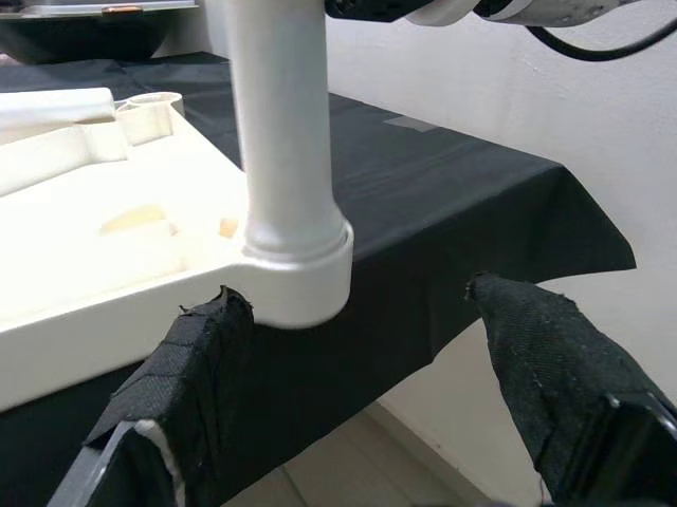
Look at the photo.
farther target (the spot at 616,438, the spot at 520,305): spot at 520,305
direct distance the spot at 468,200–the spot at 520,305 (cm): 26.0
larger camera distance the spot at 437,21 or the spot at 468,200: spot at 468,200
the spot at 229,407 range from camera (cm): 8.9
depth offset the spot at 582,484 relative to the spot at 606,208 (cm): -34.2
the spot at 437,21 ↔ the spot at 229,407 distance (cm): 16.4
